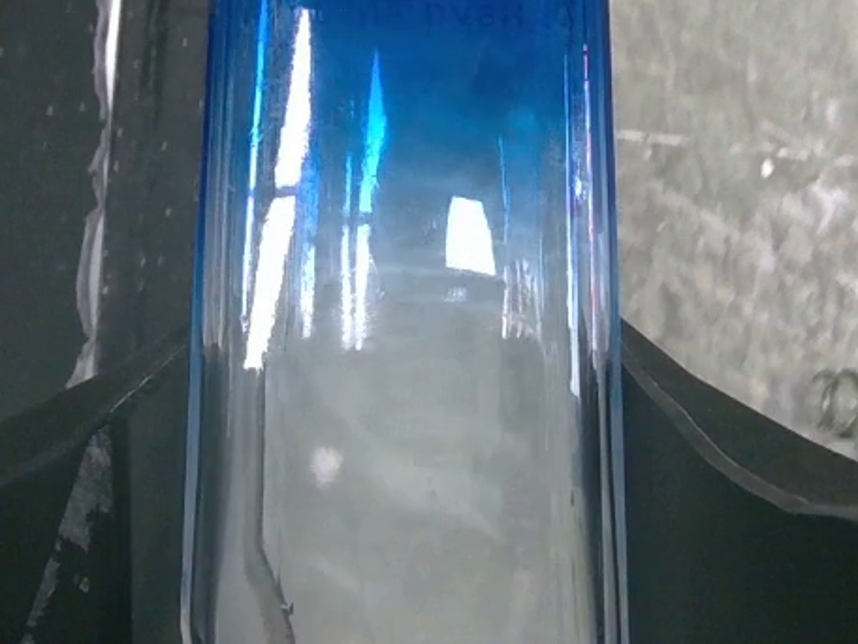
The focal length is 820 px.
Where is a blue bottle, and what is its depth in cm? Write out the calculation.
Location: (403, 535)
Opposite edges: (202, 224), (612, 224)
Apparent span = 612 − 202 = 410 px
True span ≈ 6.0 cm
Distance = focal length × true span ÷ apparent span = 820 × 6.0 ÷ 410 = 12.0 cm
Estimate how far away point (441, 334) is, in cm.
11.8
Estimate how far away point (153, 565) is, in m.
0.102
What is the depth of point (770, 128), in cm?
40.5
